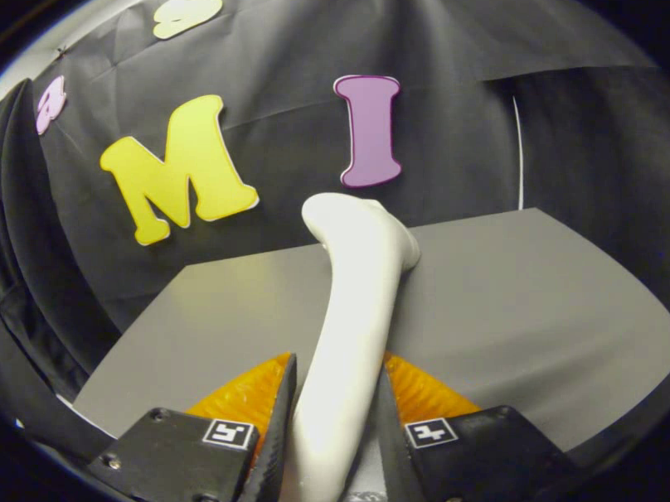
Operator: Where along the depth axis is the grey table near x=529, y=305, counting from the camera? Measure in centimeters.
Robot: ~14.2 cm.
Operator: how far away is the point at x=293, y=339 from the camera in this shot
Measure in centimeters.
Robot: ~17.8 cm.
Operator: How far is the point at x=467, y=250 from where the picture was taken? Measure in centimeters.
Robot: ~23.1 cm.
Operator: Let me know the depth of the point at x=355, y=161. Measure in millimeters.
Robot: ~533 mm.
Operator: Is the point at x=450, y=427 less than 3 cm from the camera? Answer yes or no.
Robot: No.
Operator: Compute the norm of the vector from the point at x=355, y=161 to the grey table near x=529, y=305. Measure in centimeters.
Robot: ~47.7 cm.
